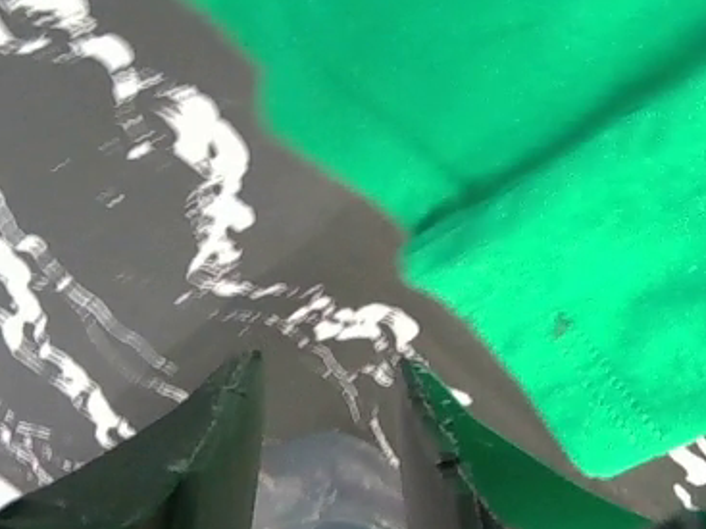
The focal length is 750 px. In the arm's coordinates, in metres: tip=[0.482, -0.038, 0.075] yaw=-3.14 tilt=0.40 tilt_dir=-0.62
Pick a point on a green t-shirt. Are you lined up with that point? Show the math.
Green t-shirt: at (624, 49)
Spot straight below the gripper: (403, 222)
Error right in the picture ≈ 0.043 m
Error up in the picture ≈ 0.053 m
Picture right, in the arm's axes = (cos(yaw), sin(yaw)) = (cos(-3.14), sin(-3.14)) = (-1.000, -0.002)
Picture up, in the arm's axes = (-sin(yaw), cos(yaw)) = (0.002, -1.000)
Move = error right × picture right + error up × picture up = 0.043 × (-1.000, -0.002) + 0.053 × (0.002, -1.000) = (-0.043, -0.053) m
New position = tip + move = (0.482, -0.038) + (-0.043, -0.053) = (0.439, -0.091) m
Distance to move = √((-0.043)² + (-0.053)²) = 0.068 m
Lined up (within 0.02 m)? 0.068 ≥ 0.02, so no
